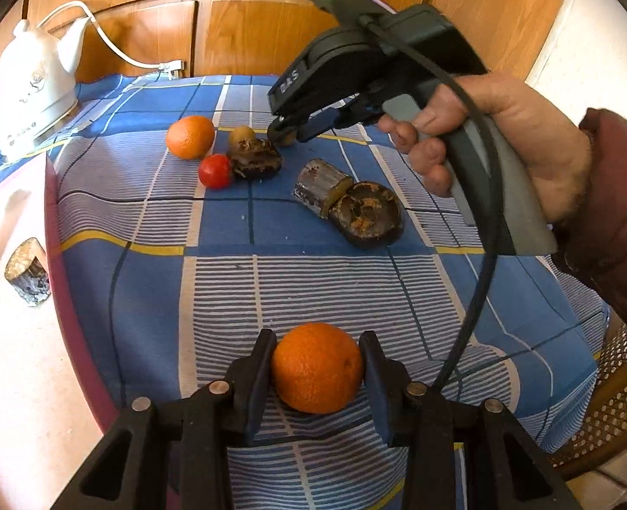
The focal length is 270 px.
[request] Distance from the spot at (110, 143) to the orange at (317, 367)? (in centimeters)
[reply] 27.4
[request] the spot at (388, 174) further from lens than the orange at (317, 367)
[reply] yes
[request] The spot at (227, 117) and the checked cloth at (232, 295): which is further from the camera?
[reply] spot at (227, 117)
[request] Which lies at the greater depth: the spot at (152, 258) or the spot at (290, 248)?
[reply] spot at (290, 248)
[request] Along the viewing direction, how far away is the spot at (110, 143)? (in centimeters)
[reply] 18.9
[request] Depth to the spot at (184, 168), please. (in centimeters)
[reply] 19.2
[request] If I drew a straight line from the checked cloth at (232, 295) to the spot at (184, 168), how long would it be? (in centimeters)
[reply] 12.7
[request] Find the depth of the spot at (360, 247). (in centimeters)
[reply] 17.5
